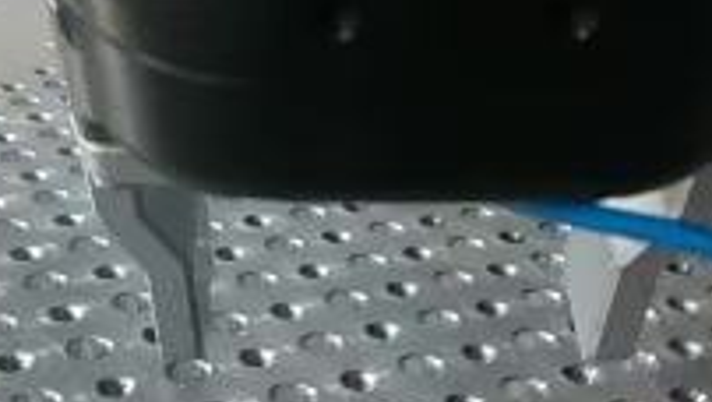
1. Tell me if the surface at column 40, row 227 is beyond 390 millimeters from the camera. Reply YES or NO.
NO
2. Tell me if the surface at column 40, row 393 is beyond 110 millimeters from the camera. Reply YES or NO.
YES
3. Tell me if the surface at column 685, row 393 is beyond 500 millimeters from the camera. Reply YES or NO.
NO
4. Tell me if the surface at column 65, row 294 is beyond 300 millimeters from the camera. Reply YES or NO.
NO
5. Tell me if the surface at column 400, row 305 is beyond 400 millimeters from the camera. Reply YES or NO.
NO
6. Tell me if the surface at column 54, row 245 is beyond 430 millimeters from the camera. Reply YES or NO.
NO
